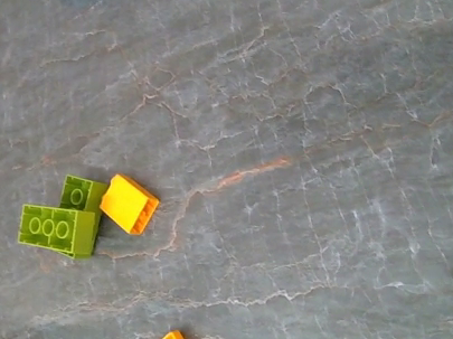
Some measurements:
Q1. With pixel x increasing to the right, is the image centre's x minus the long green brick at (57, 228)'s x-coordinate negative or positive?
A1. Positive.

Q2. After a horizontal flip of the picture, which one should I tell a viewer is the leftmost, the long green brick at (57, 228) or the tilted orange brick at (129, 204)?
A2. The tilted orange brick.

